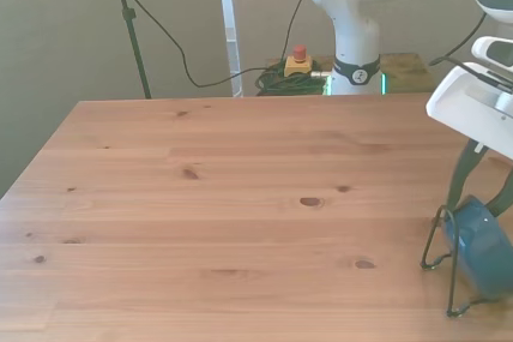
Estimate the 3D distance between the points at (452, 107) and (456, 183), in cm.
8.7
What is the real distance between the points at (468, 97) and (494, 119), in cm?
3.6
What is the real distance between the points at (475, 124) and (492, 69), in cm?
6.1
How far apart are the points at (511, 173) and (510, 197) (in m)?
0.026
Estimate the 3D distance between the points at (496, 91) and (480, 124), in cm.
3.8
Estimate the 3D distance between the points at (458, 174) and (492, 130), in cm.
6.2
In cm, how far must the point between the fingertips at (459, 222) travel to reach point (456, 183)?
5.1
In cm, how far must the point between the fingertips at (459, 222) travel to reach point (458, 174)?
6.0
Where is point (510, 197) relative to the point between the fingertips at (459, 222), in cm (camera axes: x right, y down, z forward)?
4.4, -3.4, -3.0
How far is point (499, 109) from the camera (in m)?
0.501
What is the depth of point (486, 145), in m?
0.516
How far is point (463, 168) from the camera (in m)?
0.526
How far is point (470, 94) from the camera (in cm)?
50.8
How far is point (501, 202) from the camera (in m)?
0.519
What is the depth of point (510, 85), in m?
0.487
